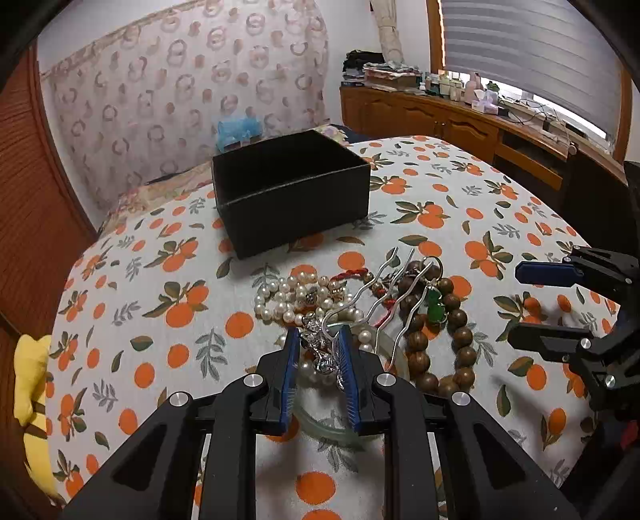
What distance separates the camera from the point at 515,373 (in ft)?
0.383

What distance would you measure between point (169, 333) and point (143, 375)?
4.0 centimetres

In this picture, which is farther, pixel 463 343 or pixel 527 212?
pixel 527 212

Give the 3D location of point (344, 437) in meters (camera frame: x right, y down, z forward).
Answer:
(0.013, 0.089, 0.110)

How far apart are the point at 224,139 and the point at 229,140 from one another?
0.050m

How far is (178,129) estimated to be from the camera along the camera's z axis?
1451 mm

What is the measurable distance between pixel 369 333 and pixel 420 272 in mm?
55

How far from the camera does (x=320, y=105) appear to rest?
1.797 meters

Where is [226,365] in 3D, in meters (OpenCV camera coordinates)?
(-0.060, 0.060, 0.143)

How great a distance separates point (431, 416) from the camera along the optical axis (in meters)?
0.063

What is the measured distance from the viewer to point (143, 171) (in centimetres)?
150.2

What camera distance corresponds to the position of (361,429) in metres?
0.064

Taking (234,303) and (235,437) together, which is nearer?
(235,437)

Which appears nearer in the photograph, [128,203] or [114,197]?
[128,203]

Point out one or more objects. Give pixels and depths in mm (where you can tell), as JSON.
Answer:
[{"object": "pale jade bangle", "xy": [316, 430]}, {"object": "wooden bead bracelet", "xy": [460, 332]}, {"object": "orange-print tablecloth", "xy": [440, 192], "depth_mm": 258}, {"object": "open black box", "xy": [292, 200], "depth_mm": 184}, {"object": "silver hairpin", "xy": [320, 356], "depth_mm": 130}, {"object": "pearl string", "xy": [280, 300]}]

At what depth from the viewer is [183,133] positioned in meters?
1.496

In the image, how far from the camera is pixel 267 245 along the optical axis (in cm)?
20.5

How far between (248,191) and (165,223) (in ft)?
0.379
